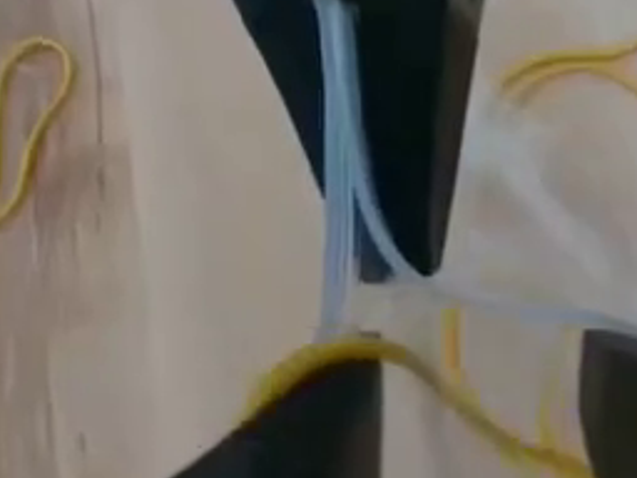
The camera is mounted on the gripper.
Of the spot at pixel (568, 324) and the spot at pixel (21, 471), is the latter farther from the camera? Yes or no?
Yes.
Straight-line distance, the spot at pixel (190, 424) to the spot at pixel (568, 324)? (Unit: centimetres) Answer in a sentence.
Taking depth into account, the spot at pixel (190, 424) and the spot at pixel (568, 324) are 13.4 cm apart.
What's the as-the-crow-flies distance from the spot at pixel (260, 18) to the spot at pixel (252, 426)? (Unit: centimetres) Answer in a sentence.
The 3D distance between the spot at pixel (260, 18) and the spot at pixel (252, 426) comes to 5.3 cm.
